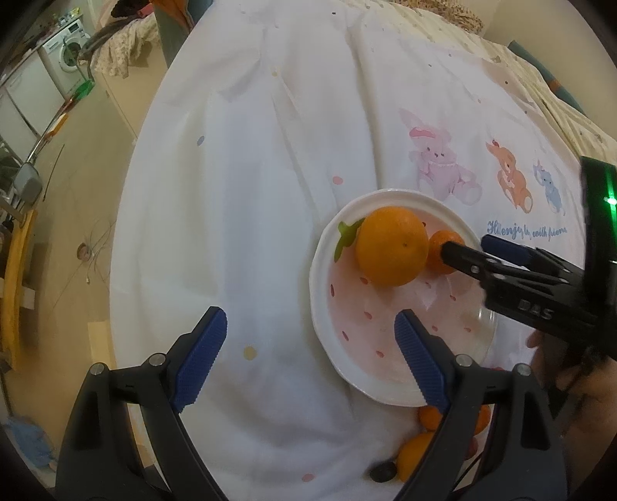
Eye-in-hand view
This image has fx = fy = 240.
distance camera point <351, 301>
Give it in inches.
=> 8 inches from the camera.
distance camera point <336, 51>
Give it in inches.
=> 12 inches from the camera.
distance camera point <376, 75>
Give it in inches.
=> 12 inches from the camera.
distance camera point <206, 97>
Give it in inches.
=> 8 inches from the camera.
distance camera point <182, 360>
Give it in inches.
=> 3 inches from the camera.
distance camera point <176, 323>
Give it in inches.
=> 6 inches from the camera.
